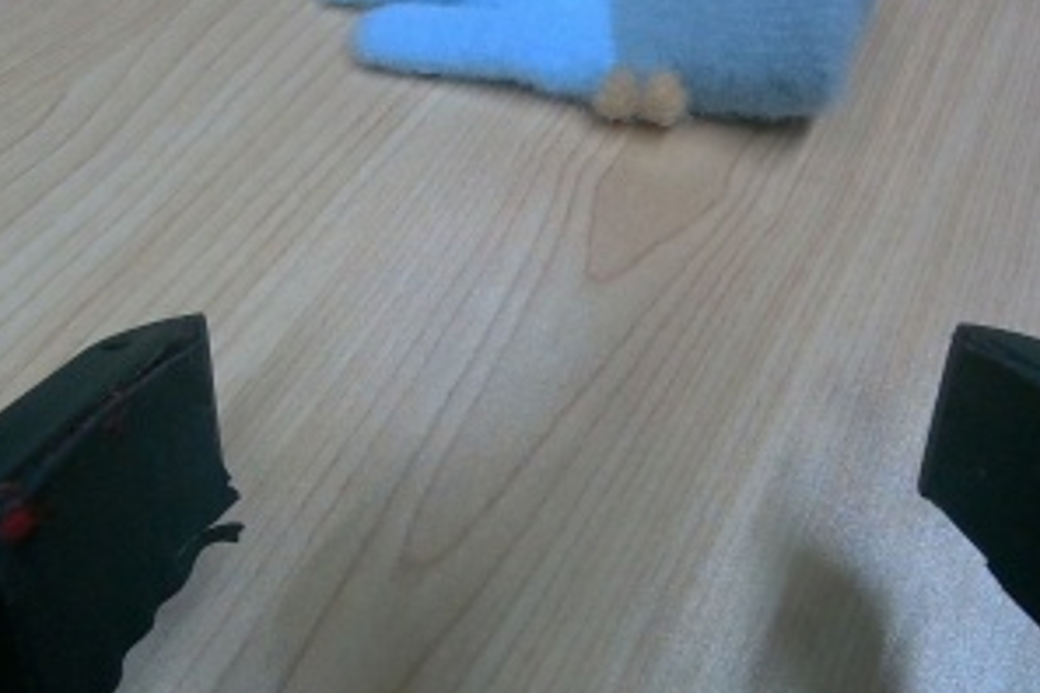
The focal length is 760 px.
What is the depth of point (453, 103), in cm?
16.5
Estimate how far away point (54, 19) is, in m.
0.191
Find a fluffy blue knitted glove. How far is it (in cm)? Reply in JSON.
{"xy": [663, 12], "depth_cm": 15.6}
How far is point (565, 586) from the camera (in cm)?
10.7
